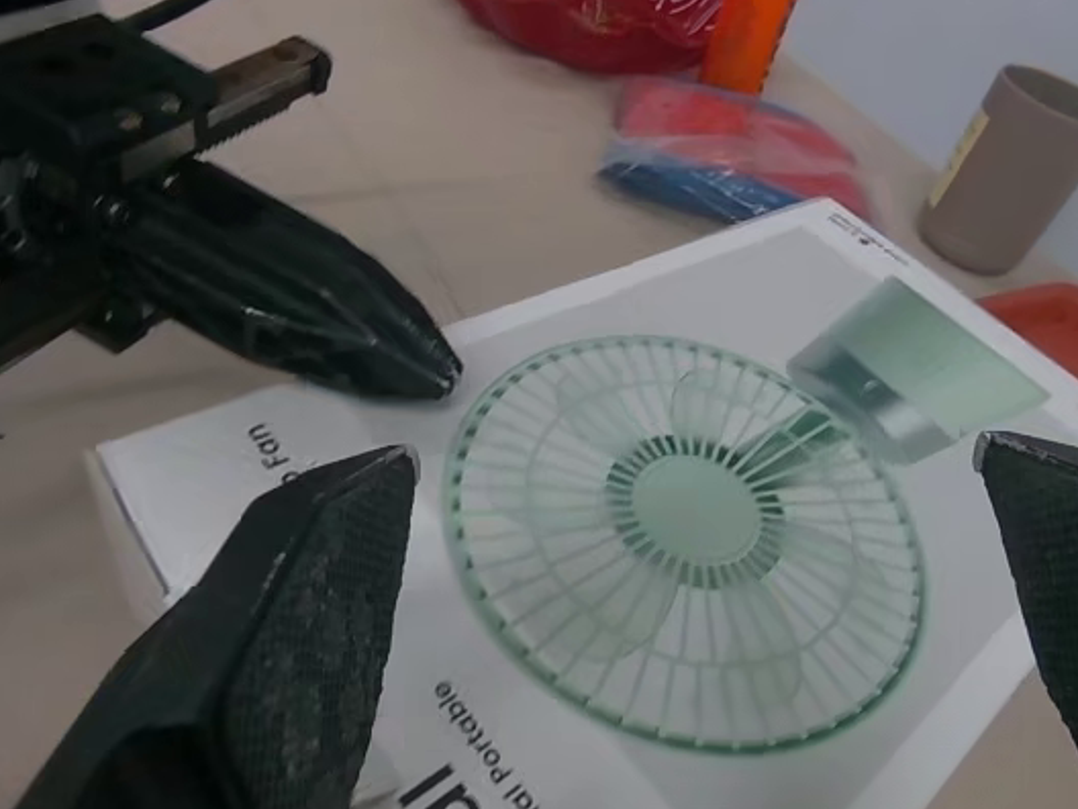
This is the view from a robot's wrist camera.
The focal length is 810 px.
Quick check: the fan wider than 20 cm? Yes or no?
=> No.
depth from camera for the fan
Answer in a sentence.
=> The z-distance from the camera to the fan is 17 cm.
